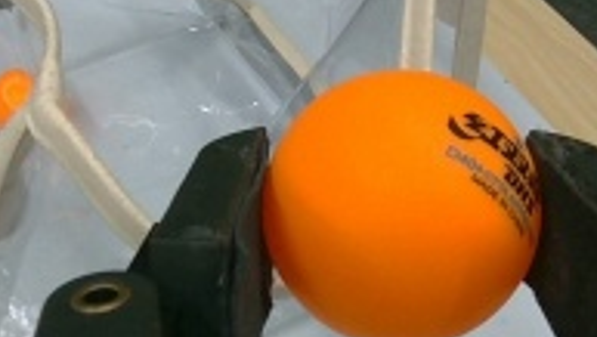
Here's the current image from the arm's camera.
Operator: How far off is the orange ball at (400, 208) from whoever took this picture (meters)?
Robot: Its depth is about 0.080 m.
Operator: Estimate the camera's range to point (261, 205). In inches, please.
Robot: Around 3.6 in.
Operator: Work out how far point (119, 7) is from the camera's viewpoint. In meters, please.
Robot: It's 0.435 m away.
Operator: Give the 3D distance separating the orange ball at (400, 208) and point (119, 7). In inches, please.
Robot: The distance is about 15.5 in.
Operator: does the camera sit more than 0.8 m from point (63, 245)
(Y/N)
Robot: N
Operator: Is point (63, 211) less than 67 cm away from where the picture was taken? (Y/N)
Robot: Y
